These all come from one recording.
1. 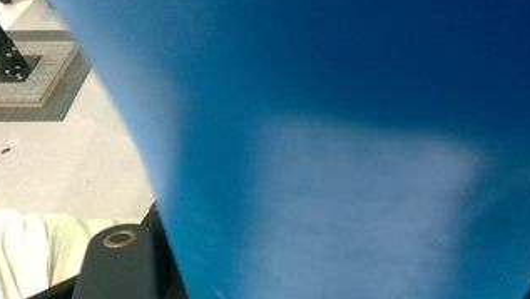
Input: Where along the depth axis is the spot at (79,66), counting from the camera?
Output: That's 174 cm.
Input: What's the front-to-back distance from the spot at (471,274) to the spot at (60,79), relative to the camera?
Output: Just about 162 cm.
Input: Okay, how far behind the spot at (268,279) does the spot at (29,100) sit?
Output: Estimated 152 cm.
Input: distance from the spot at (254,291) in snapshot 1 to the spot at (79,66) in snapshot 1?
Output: Estimated: 193 cm.
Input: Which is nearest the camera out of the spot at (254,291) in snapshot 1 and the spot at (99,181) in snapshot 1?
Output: The spot at (254,291) in snapshot 1 is the nearer one.
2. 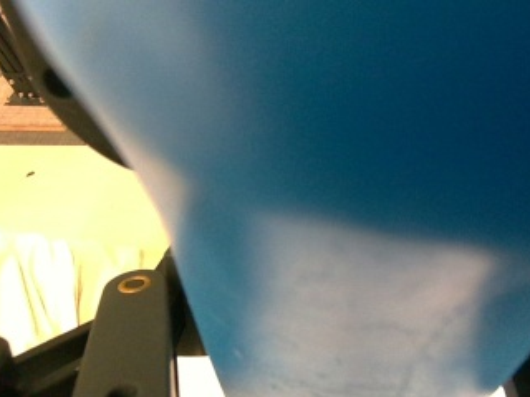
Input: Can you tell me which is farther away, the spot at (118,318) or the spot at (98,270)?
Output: The spot at (98,270) is farther.
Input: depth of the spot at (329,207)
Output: About 5 cm from the camera.
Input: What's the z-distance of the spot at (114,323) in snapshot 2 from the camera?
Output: About 7 cm from the camera.
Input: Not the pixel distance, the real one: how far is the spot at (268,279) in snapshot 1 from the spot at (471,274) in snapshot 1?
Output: roughly 3 cm
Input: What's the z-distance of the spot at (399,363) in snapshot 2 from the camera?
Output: 7 cm or so.
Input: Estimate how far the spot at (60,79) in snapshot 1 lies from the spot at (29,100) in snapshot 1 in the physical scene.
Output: It's about 17 cm.
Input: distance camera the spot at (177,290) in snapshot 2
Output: The camera is 9 cm from the spot at (177,290) in snapshot 2.
